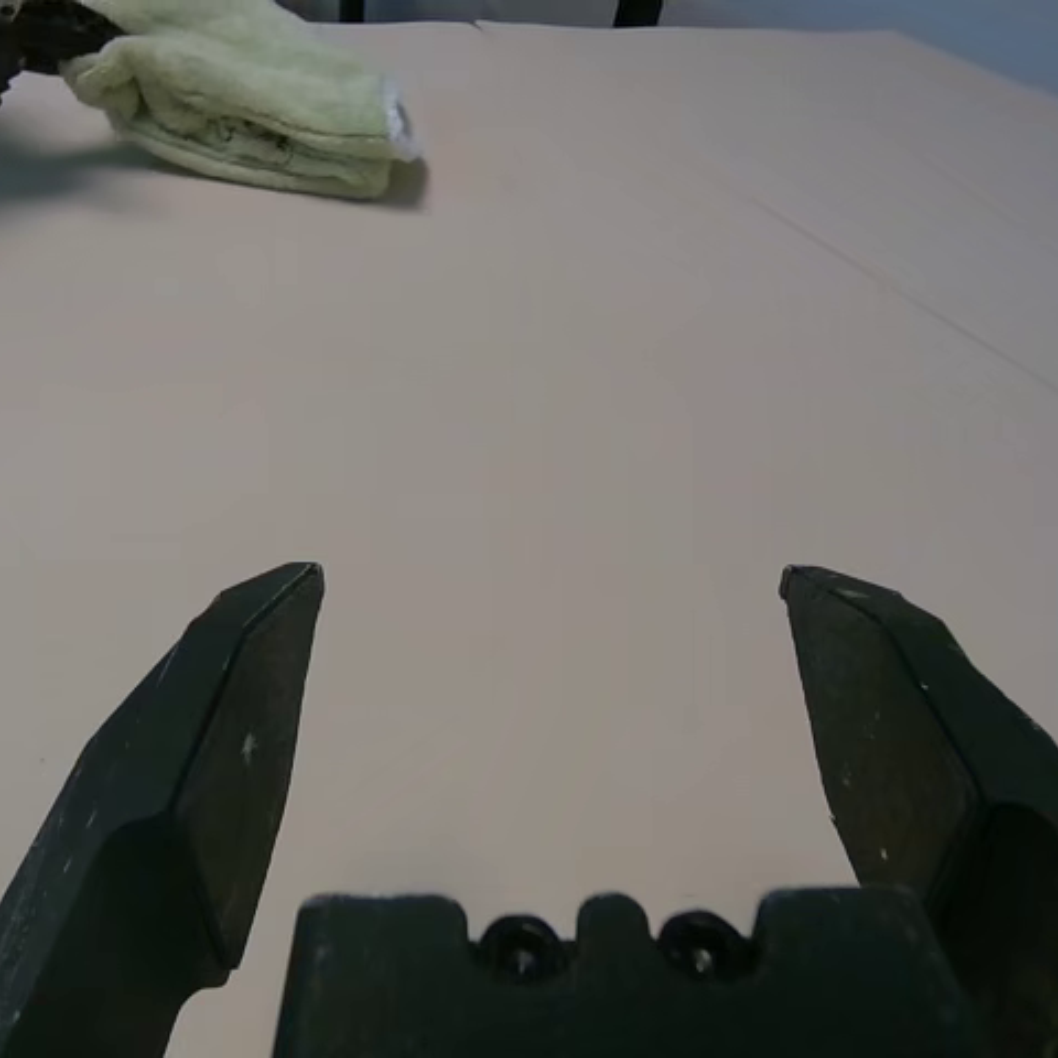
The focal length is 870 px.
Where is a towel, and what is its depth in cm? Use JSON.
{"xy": [228, 87], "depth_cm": 39.9}
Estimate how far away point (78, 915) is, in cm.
6.7
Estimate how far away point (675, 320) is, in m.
0.409
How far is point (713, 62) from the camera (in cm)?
84.0
